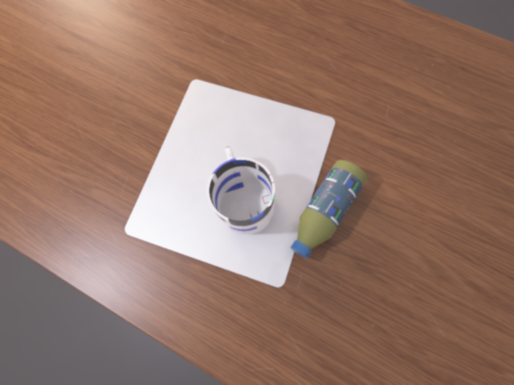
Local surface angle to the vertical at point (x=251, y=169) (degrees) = 0°
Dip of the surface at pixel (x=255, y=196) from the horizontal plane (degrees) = 0°
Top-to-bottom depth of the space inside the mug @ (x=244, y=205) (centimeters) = 10 cm
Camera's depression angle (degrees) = 73°
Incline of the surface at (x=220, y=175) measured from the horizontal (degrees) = 90°
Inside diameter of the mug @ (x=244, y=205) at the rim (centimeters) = 9 cm
